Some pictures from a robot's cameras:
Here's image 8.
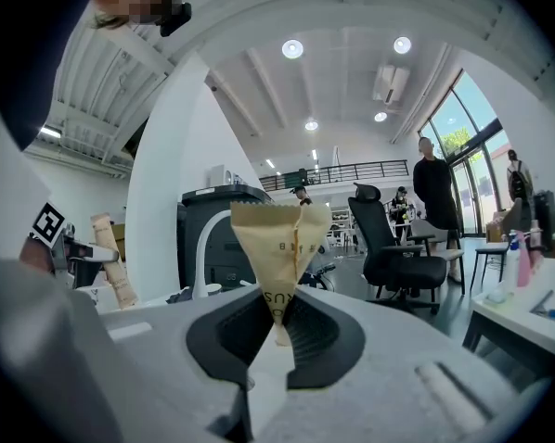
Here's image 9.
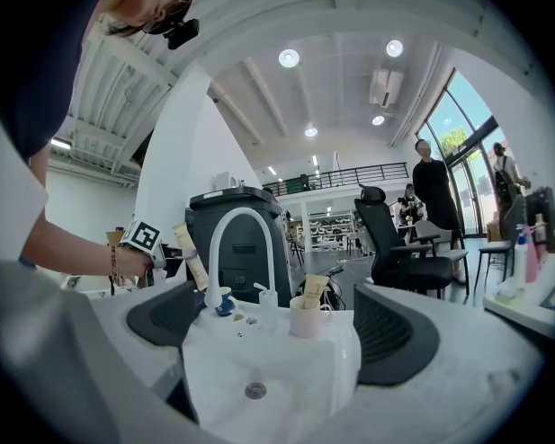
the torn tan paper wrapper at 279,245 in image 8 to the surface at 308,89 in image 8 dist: 5.80 m
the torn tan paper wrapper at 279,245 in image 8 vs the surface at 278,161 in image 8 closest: the torn tan paper wrapper at 279,245 in image 8
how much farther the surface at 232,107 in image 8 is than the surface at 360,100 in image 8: 0.77 m
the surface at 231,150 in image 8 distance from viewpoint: 2.68 m
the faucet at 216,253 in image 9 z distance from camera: 0.21 m
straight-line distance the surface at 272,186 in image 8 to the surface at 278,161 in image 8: 1.26 m
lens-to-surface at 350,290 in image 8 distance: 1.53 m
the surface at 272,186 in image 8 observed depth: 6.30 m
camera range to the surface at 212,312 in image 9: 0.43 m
